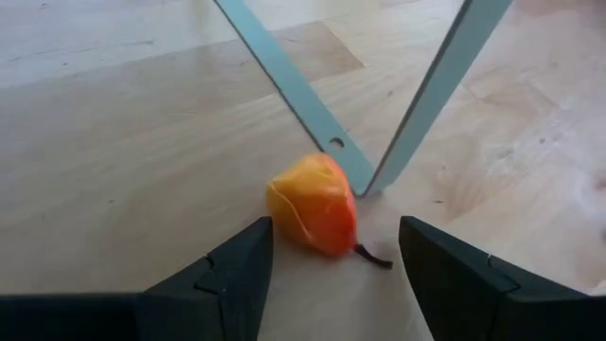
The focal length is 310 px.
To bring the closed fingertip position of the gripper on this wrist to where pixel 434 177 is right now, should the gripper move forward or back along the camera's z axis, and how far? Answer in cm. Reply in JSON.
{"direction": "forward", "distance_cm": 2.4}

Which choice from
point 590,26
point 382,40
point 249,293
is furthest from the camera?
point 590,26

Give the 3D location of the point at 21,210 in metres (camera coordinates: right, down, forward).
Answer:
(-0.097, 0.013, 0.104)

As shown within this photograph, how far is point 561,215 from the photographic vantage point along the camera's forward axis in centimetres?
13.1

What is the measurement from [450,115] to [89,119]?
0.17 m

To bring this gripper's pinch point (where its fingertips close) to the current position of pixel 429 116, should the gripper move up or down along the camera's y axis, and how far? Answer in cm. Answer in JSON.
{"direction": "up", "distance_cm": 3.5}

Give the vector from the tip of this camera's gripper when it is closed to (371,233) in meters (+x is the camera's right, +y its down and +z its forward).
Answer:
(0.015, 0.004, 0.006)

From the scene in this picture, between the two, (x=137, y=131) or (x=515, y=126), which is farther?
(x=515, y=126)

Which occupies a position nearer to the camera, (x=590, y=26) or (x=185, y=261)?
(x=185, y=261)

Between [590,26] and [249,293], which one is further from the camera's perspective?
[590,26]

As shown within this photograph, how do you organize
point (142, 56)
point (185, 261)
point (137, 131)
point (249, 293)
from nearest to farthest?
point (249, 293), point (185, 261), point (137, 131), point (142, 56)

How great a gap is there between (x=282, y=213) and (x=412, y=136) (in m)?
0.05

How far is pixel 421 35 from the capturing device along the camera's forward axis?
0.20m

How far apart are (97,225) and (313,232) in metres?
0.07

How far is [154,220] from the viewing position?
108 mm

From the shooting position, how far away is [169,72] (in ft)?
0.49

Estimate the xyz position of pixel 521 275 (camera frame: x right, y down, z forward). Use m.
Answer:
(0.046, 0.021, 0.064)

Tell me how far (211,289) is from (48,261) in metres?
0.07

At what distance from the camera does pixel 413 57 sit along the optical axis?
18.2 centimetres

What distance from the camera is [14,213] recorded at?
103 mm

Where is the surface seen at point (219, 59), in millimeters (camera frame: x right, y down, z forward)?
(-45, -60, 160)

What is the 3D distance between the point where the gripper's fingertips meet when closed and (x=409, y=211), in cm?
3.5

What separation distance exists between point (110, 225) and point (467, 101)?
176 millimetres

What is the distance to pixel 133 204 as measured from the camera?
0.362 ft

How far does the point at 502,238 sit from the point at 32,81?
21.2cm

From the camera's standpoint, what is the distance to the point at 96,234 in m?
0.10

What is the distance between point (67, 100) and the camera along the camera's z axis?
0.13m
